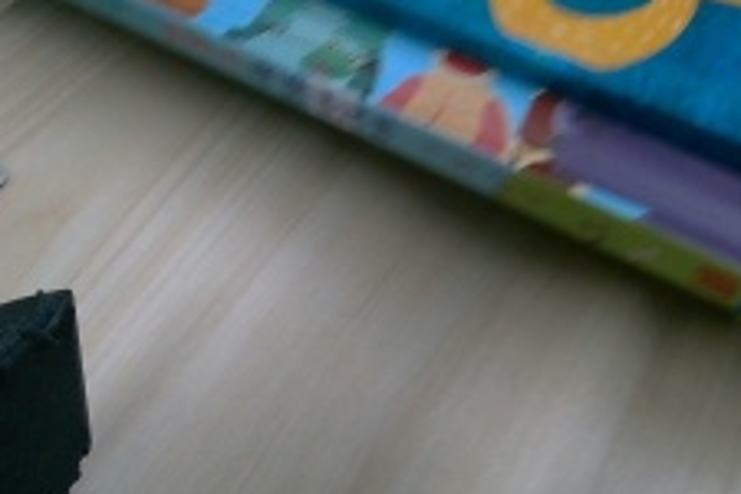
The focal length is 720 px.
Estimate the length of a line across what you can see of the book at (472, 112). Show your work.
Actual span ≈ 2.4 cm
Edges: (445, 177), (492, 68)
Span in pixels = √((492 - 445)² + (177 - 68)²) = 119 px
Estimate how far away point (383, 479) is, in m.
0.137
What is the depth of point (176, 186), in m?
0.175
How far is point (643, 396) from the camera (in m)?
0.145
